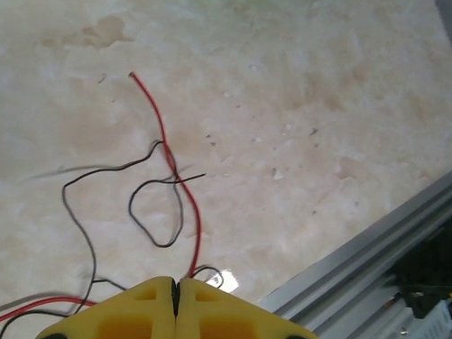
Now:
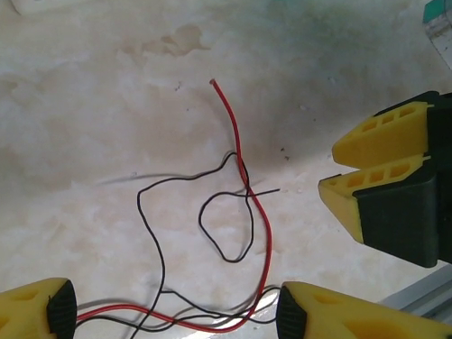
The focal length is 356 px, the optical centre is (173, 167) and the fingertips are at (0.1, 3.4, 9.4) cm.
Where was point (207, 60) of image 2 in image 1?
[131, 51]
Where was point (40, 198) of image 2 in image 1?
out of view
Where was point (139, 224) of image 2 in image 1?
[67, 217]
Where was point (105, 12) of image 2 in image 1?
[21, 3]
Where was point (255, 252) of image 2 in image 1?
[186, 236]
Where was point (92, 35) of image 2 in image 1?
[8, 28]
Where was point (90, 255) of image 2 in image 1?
[18, 252]
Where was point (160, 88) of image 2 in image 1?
[83, 81]
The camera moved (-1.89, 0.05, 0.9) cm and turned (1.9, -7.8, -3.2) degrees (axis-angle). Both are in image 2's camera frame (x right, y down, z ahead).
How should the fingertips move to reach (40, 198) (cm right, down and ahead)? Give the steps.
In image 1: out of view, so can't triangulate
Depth ≈ 24.6 cm
Right of the camera = (x - centre x) * depth / focal length = (40 - 173) * 24.6 / 356 = -9.2 cm
Down from the camera = (y - centre y) * depth / focal length = (198 - 167) * 24.6 / 356 = 2.1 cm
From the fingertips = (right, down, depth) - fingertips = (-9.2, 2.1, 24.6) - (0.1, 3.4, 9.4) = (-9.3, -1.3, 15.2) cm
Would the fingertips close on that exact spot? no
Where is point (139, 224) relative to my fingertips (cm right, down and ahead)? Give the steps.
In image 1: (67, 217)
Lens distortion: small
Without the rotation = (67, 217) rotated by (-1.9, 7.8, 3.2) degrees = (115, 223)
Shift in x = 115 - 139 = -24 px
Pixels from centre = 115 - 173 = -58 px
Depth = (focal length * move right - pixels from centre * move ahead) / shift = (356 * (-1.89) - (-58) * 0.9) / (-24) = (-672.84 - (-52.2)) / (-24) = -620.64 / (-24) = 25.9 cm
Right of the camera = (x - centre x) * depth / focal length = (139 - 173) * 25.9 / 356 = -2.5 cm
Down from the camera = (y - centre y) * depth / focal length = (224 - 167) * 25.9 / 356 = 4.1 cm
From the fingertips = (right, down, depth) - fingertips = (-2.5, 4.1, 25.9) - (0.1, 3.4, 9.4) = (-2.6, 0.7, 16.5) cm
Would the fingertips close on that exact spot? no
